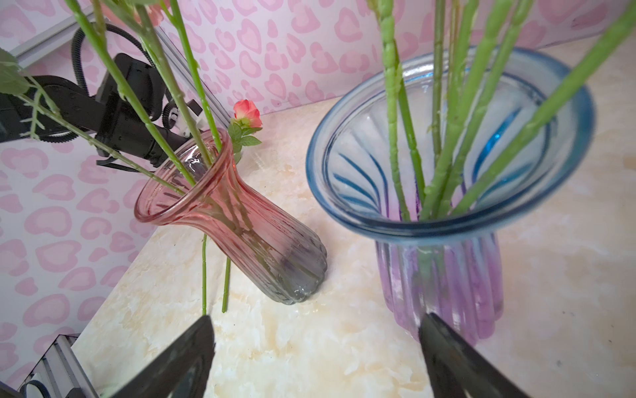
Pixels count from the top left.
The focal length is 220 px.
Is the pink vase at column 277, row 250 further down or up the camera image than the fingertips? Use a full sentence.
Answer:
In the camera image, the pink vase at column 277, row 250 appears further up.
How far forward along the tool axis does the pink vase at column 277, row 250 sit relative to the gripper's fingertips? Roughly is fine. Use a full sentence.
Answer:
Only counting the approach direction, the pink vase at column 277, row 250 is forward of the fingertip plane by 14cm.
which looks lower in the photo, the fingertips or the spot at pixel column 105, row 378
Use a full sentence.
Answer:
In the photo, the spot at pixel column 105, row 378 appears lower than the fingertips.
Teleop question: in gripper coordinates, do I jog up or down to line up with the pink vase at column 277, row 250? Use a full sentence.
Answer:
In gripper coordinates, the vertical direction toward the pink vase at column 277, row 250 is down.
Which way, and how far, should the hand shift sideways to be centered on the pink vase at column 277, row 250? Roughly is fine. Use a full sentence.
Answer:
Laterally, the pink vase at column 277, row 250 lies away from the gripper tips by 4cm left.
